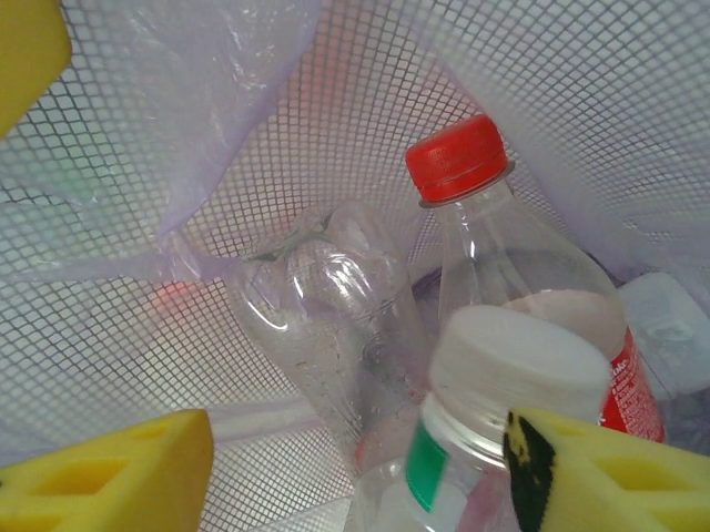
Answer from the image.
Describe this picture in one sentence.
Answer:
Several plastic bottles sit inside a mesh container with a thin, pale purple plastic bag in it, with yellow gripper parts at the edges of the view.
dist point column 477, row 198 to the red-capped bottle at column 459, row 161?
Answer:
1.4 cm
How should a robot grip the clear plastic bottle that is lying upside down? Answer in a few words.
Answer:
Gently, to avoid crushing it.
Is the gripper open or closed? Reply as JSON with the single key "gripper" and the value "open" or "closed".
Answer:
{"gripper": "open"}
